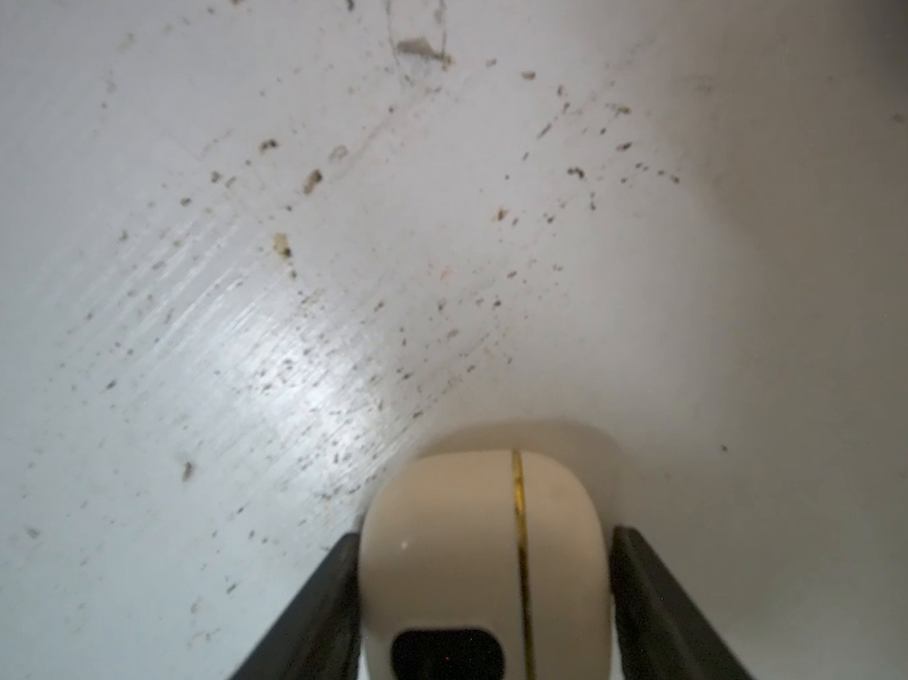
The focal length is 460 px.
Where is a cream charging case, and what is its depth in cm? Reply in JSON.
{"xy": [482, 550], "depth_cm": 7.7}
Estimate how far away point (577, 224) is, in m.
0.09
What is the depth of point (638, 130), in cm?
8.7
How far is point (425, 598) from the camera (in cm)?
7.7
